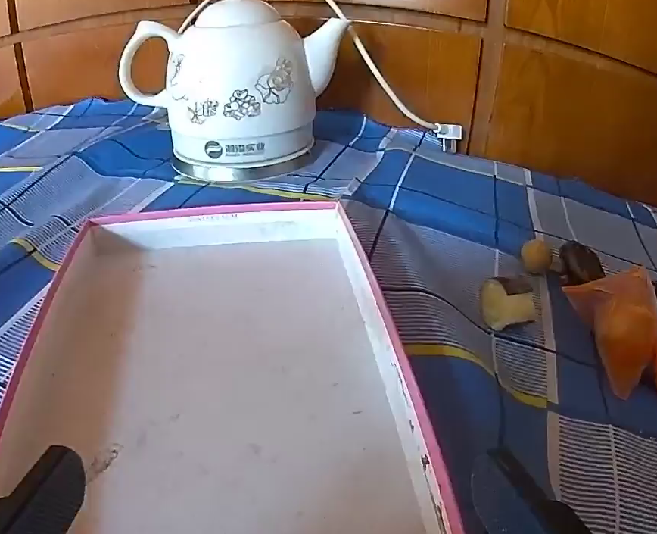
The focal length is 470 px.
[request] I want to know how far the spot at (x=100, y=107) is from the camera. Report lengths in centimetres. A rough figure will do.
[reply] approximately 65 cm
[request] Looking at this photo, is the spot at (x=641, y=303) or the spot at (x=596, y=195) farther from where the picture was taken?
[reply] the spot at (x=596, y=195)
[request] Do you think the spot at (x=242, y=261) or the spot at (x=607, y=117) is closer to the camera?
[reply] the spot at (x=242, y=261)
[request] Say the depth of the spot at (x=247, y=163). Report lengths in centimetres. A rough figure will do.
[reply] approximately 43 cm
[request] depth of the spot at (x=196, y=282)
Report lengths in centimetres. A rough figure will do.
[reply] approximately 29 cm
